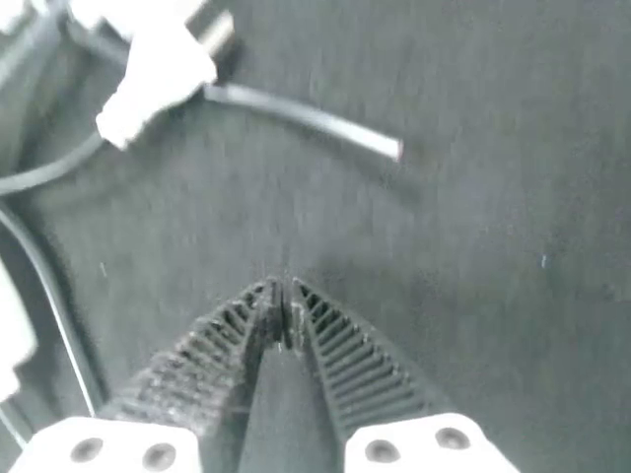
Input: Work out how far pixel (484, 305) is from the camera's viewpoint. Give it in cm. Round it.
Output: 14 cm.
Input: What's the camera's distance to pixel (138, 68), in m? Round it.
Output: 0.14 m.
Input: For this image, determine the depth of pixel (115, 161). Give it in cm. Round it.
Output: 15 cm.
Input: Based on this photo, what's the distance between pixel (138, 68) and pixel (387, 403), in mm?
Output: 121 mm.
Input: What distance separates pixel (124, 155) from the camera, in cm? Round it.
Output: 15 cm.
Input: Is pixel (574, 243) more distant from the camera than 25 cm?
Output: No.
